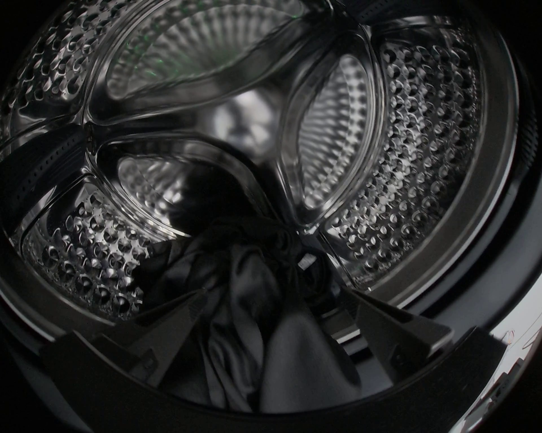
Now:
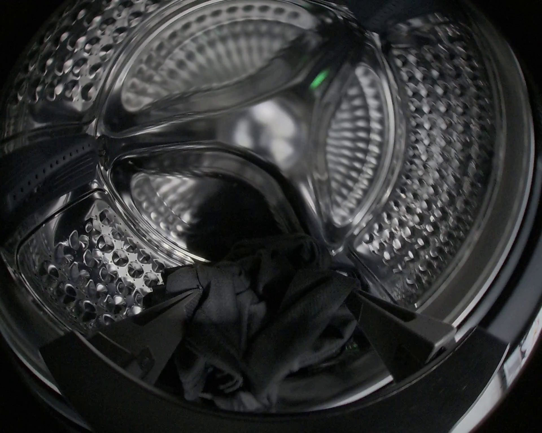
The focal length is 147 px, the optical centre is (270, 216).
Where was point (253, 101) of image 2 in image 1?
[232, 92]
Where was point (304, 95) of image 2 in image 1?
[282, 85]
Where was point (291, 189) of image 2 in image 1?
[263, 175]
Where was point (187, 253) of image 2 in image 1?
[170, 229]
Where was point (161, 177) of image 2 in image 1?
[145, 160]
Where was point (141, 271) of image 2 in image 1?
[129, 246]
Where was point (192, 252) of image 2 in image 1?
[174, 227]
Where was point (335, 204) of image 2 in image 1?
[310, 188]
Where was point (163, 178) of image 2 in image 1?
[148, 161]
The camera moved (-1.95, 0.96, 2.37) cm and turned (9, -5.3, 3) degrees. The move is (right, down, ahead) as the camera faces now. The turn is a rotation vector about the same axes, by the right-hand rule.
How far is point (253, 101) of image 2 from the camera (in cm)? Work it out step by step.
In image 1: (232, 92)
Lens distortion: too large to triangulate
Depth ≈ 13.1 cm
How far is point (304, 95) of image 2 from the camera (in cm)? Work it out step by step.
In image 1: (282, 85)
Lens distortion: too large to triangulate
Depth ≈ 13.5 cm
